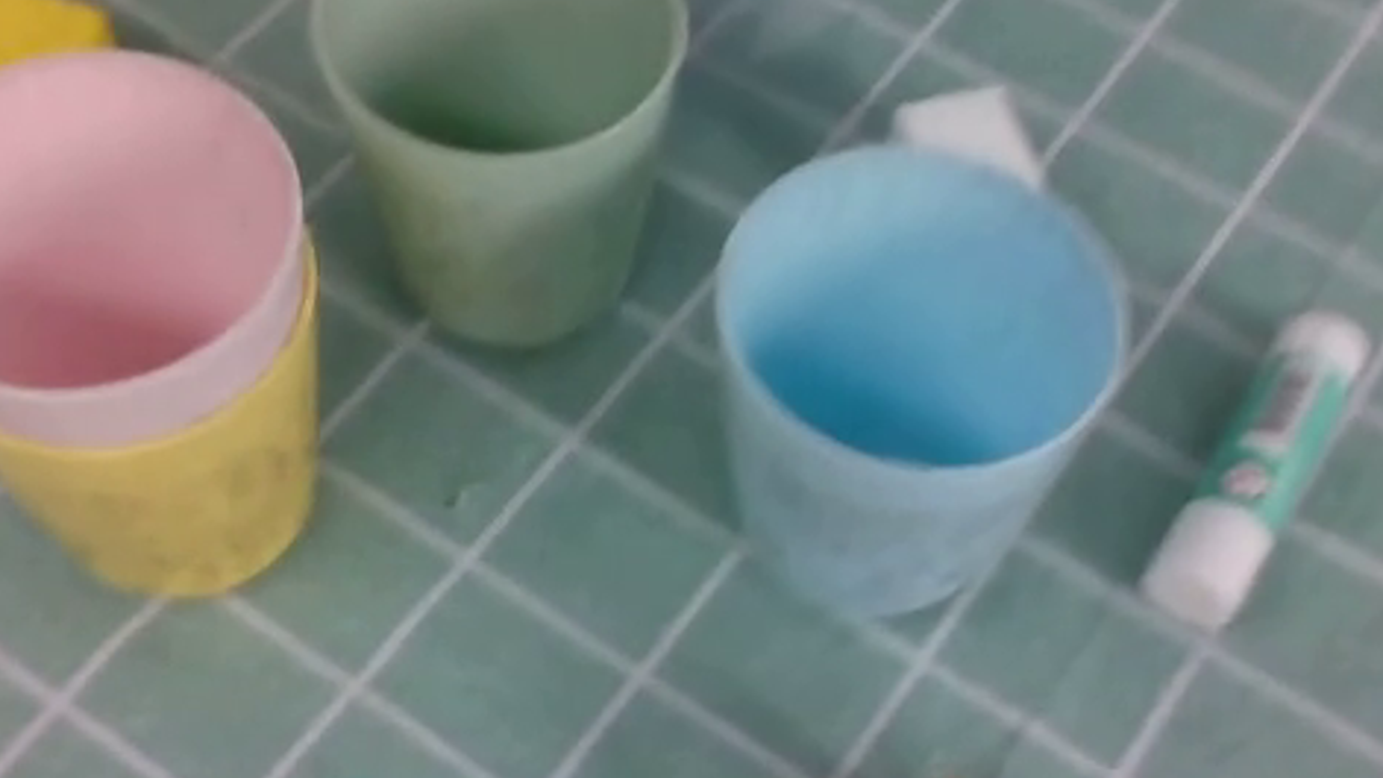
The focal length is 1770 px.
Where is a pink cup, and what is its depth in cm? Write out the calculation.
Position in the image: (77, 230)
Endpoints: (62, 57), (94, 446)
Apparent size = √((94 - 62)² + (446 - 57)²) = 390 px
Physical size ≈ 7.5 cm
Depth = focal length × physical size / apparent size = 1770 × 7.5 / 390 = 34.0 cm
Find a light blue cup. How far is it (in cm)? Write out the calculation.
Position in the image: (920, 312)
Endpoints: (764, 556), (1007, 178)
Apparent size = √((1007 - 764)² + (556 - 178)²) = 449 px
Physical size ≈ 9.4 cm
Depth = focal length × physical size / apparent size = 1770 × 9.4 / 449 = 37.1 cm
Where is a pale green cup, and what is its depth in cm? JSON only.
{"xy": [494, 19], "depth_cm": 41.1}
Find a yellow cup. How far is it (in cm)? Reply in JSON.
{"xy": [183, 515], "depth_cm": 35.3}
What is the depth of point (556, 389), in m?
0.425
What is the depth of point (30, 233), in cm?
35.2
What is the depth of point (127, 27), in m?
0.475
